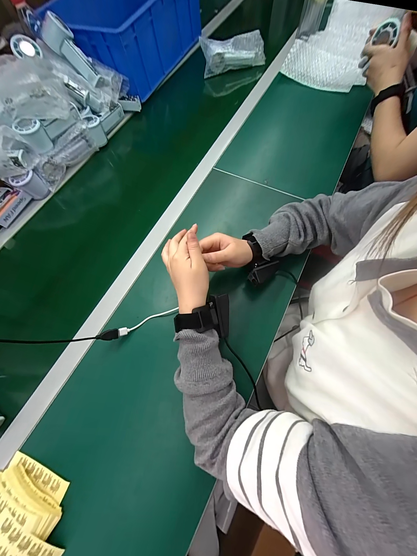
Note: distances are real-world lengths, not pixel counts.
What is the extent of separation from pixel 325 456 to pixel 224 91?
3.256 ft

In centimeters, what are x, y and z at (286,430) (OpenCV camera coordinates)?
(8.1, 15.8, 21.1)

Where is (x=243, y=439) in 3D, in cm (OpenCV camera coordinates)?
(4.0, 18.5, 23.3)

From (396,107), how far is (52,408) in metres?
0.908

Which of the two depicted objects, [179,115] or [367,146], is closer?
[367,146]

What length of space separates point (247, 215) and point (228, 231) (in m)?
0.064

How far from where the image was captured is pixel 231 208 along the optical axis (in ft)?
1.611

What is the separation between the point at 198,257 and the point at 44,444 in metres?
0.412

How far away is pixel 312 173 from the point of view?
777mm

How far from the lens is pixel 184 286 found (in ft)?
0.949

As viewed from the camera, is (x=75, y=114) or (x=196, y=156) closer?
(x=75, y=114)

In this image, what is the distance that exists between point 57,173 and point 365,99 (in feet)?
2.933

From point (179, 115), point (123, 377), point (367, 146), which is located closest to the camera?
point (123, 377)

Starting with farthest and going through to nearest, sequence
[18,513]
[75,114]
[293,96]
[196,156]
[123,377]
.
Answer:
1. [196,156]
2. [293,96]
3. [75,114]
4. [123,377]
5. [18,513]

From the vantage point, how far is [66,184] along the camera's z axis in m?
0.567

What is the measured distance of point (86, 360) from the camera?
0.438 meters

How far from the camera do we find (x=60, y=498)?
307 mm

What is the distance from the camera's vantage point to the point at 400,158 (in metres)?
0.426

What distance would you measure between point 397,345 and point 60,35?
3.135 feet

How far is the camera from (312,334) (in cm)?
26.5

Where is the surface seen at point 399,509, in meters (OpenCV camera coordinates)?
(0.114, 0.138, 0.121)

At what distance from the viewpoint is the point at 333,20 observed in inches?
22.90
